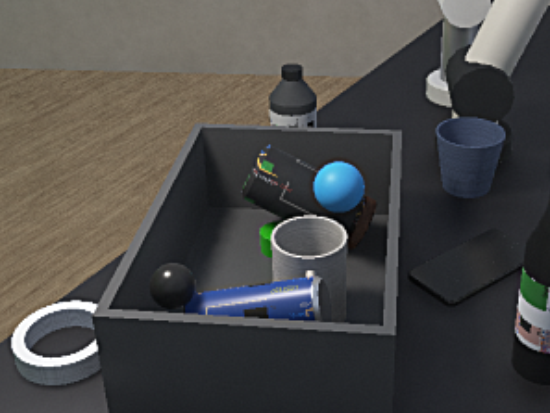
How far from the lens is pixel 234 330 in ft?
2.323

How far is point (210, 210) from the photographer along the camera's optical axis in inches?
42.71

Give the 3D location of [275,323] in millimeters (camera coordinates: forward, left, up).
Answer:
(704, 0, -98)

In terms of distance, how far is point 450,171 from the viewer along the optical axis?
1077 mm

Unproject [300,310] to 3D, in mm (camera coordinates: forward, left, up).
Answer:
(746, -23, -93)

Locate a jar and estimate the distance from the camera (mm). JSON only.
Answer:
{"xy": [297, 193], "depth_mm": 945}

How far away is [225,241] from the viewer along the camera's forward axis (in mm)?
1021

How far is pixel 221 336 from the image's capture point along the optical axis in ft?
2.340

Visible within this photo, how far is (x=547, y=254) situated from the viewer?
0.727m

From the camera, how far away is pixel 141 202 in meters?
2.771

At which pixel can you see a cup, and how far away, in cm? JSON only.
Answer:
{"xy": [469, 163], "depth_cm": 105.4}

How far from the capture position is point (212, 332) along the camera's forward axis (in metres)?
0.713
